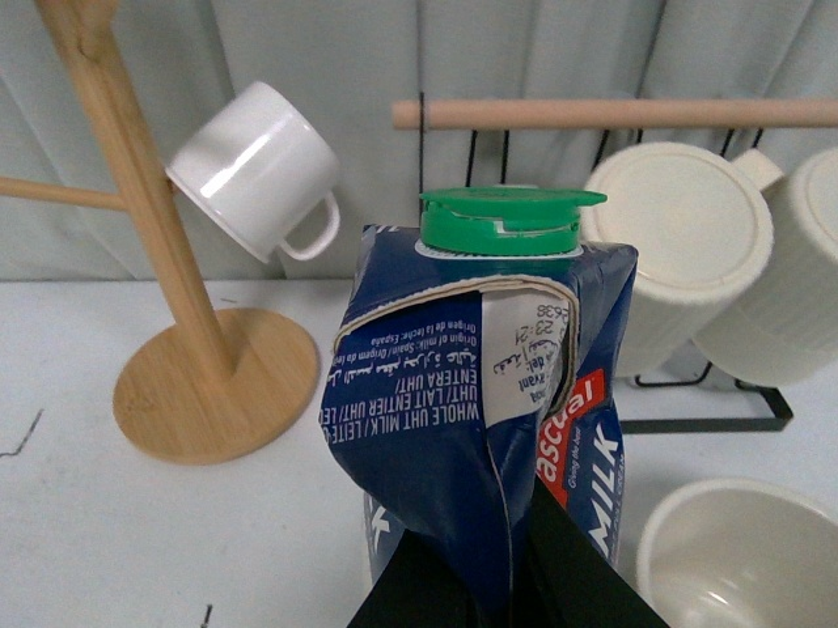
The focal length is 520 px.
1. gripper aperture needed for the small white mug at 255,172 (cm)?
Around 8.9 cm.
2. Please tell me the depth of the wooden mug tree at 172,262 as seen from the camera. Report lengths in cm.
Around 26.8 cm.
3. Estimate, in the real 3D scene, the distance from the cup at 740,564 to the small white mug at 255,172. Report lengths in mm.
Around 284 mm.
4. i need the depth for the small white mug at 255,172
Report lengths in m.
Around 0.250 m.
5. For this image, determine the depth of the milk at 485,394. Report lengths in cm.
Around 6.6 cm.
